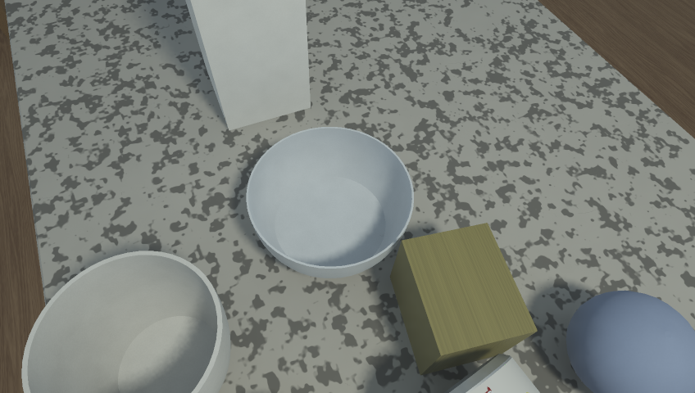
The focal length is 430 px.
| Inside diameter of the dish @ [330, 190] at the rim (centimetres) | 10.8cm |
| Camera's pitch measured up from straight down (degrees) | 32° |
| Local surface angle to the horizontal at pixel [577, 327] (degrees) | 82° |
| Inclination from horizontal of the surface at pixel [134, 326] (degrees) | 74° |
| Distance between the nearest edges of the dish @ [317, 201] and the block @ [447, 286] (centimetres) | 0.4cm |
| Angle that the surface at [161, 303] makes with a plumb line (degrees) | 14° |
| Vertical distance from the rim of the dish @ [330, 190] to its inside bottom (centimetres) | 4.3cm |
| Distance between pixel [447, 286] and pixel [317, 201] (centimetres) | 12.8cm |
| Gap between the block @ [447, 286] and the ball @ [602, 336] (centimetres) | 3.1cm |
